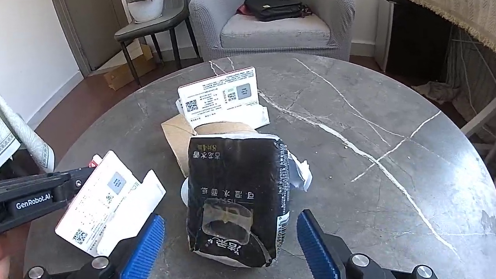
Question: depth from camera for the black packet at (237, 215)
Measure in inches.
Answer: 5 in

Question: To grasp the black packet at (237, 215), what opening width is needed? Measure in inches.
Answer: 2 in

